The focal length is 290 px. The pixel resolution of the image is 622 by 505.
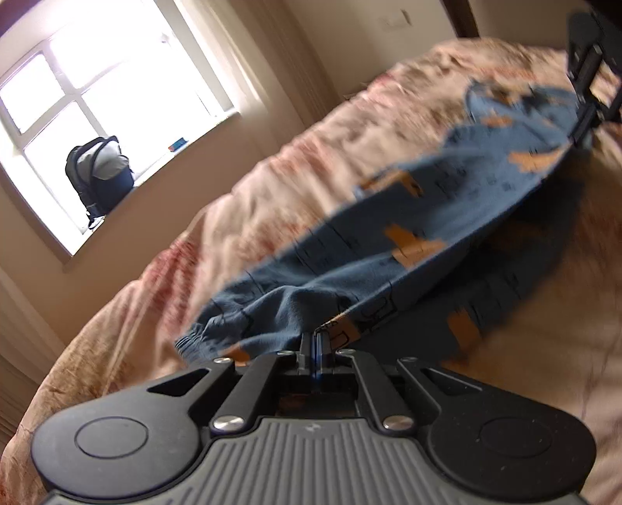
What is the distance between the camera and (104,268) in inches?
48.66

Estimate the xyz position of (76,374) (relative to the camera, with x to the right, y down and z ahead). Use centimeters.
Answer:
(-29.8, 13.2, 25.0)

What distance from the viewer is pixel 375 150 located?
37.2 cm

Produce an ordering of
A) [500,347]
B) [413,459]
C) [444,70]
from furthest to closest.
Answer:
[444,70] → [500,347] → [413,459]

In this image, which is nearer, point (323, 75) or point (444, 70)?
point (444, 70)

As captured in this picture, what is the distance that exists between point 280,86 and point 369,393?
5.792 ft

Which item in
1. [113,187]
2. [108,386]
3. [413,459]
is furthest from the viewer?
[113,187]

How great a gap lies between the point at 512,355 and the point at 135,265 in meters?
1.629

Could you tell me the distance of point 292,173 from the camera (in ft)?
1.307

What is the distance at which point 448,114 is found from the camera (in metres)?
0.379

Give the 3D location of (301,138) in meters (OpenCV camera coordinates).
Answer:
(-0.023, -0.231, 0.478)

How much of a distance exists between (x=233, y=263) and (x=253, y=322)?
13.1 centimetres

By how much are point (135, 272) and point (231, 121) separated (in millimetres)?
1019

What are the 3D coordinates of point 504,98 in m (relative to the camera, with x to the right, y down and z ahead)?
(0.322, -0.289, 0.348)

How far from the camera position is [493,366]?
0.486 ft

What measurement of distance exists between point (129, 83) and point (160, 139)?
577 mm

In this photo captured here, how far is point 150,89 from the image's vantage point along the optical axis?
1.665 metres

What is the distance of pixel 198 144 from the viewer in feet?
4.658

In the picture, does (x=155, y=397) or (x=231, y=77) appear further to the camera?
(x=231, y=77)

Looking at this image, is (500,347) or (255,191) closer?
(500,347)

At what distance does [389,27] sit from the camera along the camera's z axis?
41.58 inches

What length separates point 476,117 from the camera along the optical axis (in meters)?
0.340

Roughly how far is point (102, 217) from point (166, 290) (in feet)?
4.505
